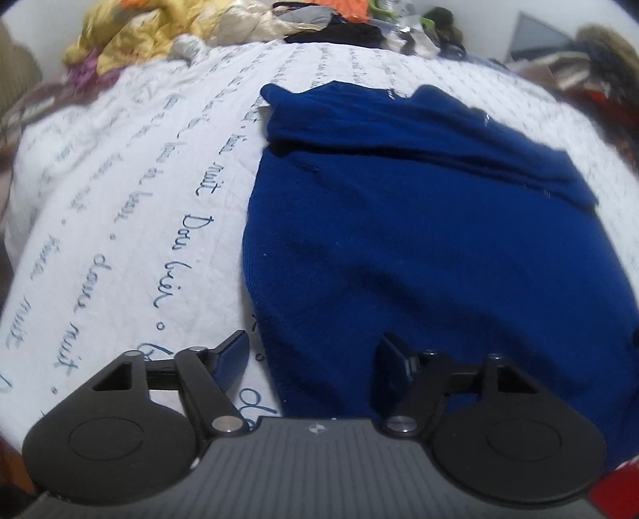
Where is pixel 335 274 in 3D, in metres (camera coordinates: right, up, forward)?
(0.012, -0.004, 0.175)

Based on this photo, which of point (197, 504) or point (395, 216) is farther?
point (395, 216)

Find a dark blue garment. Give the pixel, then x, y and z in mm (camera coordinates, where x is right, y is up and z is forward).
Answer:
[419,239], at (74, 20, 200)

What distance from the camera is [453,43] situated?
821 mm

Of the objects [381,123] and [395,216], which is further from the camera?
[381,123]

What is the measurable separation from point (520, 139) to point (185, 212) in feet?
1.465

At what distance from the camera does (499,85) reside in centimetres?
57.8

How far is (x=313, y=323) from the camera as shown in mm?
156

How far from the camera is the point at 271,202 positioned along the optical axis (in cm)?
20.9

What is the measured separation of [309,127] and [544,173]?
0.287 meters

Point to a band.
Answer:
[399, 132]

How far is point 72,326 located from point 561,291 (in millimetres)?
362

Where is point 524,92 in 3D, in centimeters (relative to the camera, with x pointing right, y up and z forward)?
(61.3, 51.1, 58.9)

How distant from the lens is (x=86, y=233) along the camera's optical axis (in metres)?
0.188

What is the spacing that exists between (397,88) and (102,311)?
49.3cm

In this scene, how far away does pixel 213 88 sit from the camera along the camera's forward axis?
0.369 meters

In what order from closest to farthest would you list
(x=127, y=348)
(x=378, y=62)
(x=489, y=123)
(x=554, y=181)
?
(x=127, y=348) → (x=554, y=181) → (x=489, y=123) → (x=378, y=62)

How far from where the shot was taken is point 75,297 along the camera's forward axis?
15.7cm

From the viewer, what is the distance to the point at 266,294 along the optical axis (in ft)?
0.529
